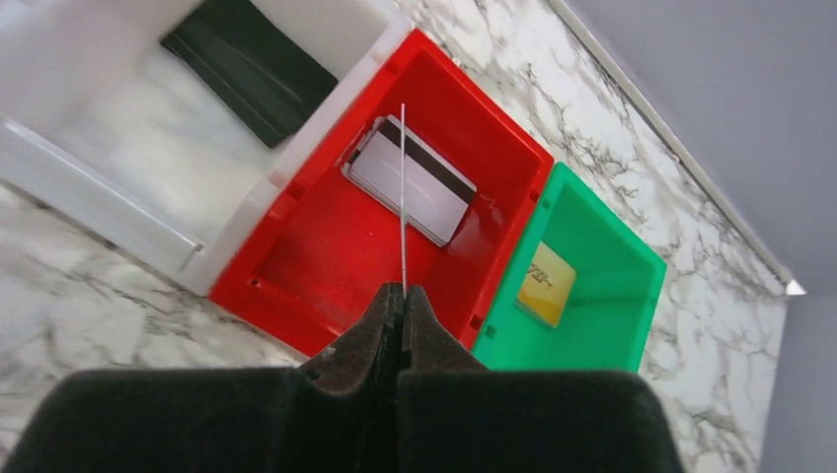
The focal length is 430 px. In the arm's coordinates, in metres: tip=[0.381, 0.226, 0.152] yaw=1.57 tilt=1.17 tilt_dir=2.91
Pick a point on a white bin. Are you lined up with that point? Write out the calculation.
White bin: at (129, 148)
Where the gripper would land if it went straight down: (314, 316)
Error right in the image ≈ -0.106 m
Error up in the image ≈ 0.089 m
Image right, in the arm's axes = (cos(yaw), sin(yaw)) = (cos(1.57), sin(1.57)) = (0.001, 1.000)
Image up, in the arm's axes = (-sin(yaw), cos(yaw)) = (-1.000, 0.001)
Move = error right · image right + error up · image up = -0.106 · (0.001, 1.000) + 0.089 · (-1.000, 0.001) = (-0.089, -0.106) m
New position = tip + move = (0.381, 0.226) + (-0.089, -0.106) = (0.292, 0.120) m
Length of the move = √((-0.089)² + (-0.106)²) = 0.138 m
Lined up (within 0.02 m)? 0.138 ≥ 0.02, so no
